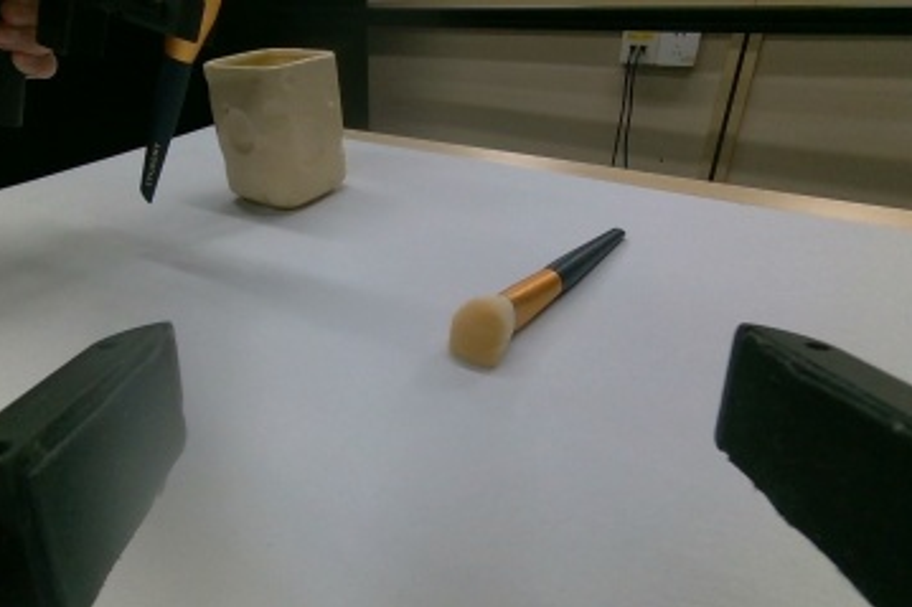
Q1. Which is the closer of the two, the handle at (1, 82) or the cup?
A1. I'd say the handle.

Q2. For a two-finger grasp, how wide is the cup?
A2. Roughly 0.097m.

Q3. How far back from the lens is the makeup brush at (494, 316)?
A3. Approximately 0.256m.

